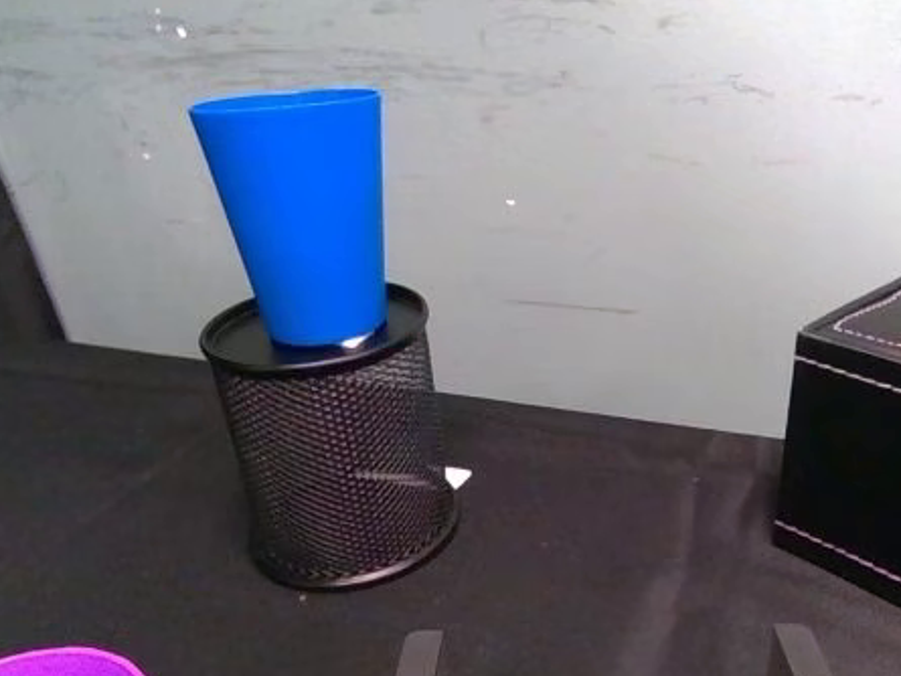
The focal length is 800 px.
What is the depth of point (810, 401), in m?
0.290
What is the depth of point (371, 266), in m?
0.283
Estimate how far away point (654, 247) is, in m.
0.658
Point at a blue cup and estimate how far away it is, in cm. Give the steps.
Location: (292, 158)
Endpoints: (230, 224), (381, 212)
Apparent size = √((381 - 230)² + (224 - 212)²) = 151 px
Physical size ≈ 5.0 cm
Distance = focal length · physical size / apparent size = 800 · 5.0 / 151 = 26.5 cm
